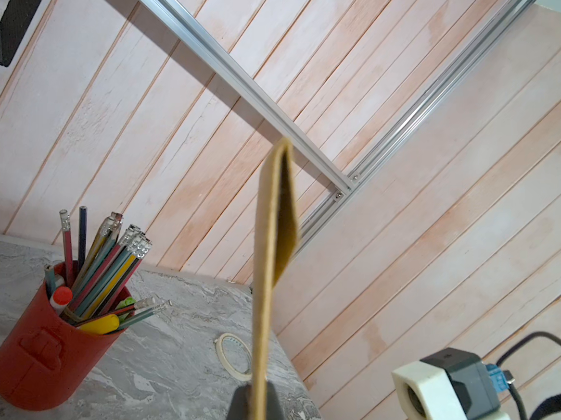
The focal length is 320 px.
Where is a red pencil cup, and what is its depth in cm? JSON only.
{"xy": [46, 358], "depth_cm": 30.3}
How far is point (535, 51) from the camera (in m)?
0.691
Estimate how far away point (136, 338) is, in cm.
49.0
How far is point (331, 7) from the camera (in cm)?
54.1
